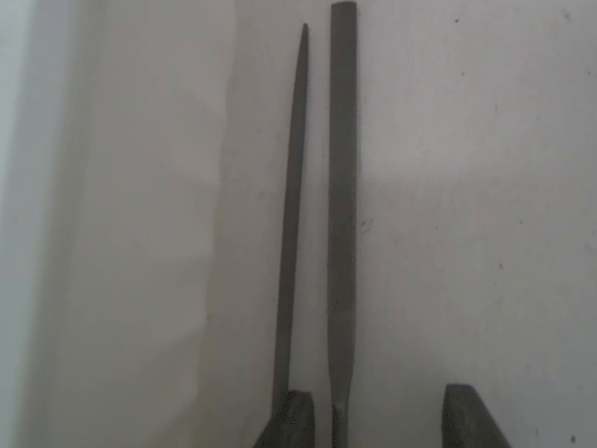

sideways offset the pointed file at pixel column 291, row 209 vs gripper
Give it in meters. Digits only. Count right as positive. -0.020
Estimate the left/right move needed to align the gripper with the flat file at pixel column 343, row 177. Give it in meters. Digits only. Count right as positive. -0.006
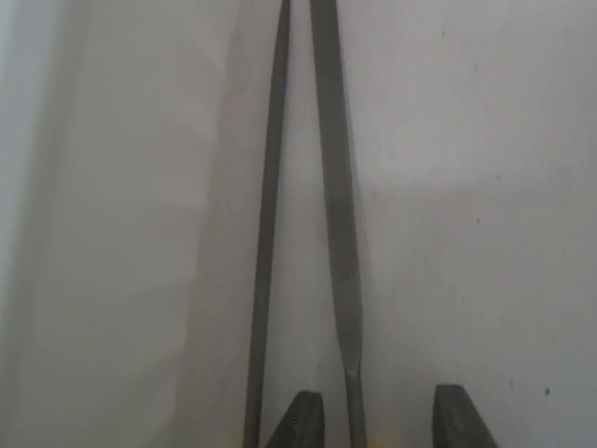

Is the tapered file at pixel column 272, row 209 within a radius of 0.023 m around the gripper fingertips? Nope
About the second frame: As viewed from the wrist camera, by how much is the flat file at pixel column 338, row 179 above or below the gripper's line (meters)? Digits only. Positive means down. -0.040
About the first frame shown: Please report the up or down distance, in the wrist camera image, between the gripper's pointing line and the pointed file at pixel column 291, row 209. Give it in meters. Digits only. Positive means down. -0.033
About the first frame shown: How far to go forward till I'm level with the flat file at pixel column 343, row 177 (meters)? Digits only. 0.033
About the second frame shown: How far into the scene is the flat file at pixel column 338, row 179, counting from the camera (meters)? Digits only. 0.106
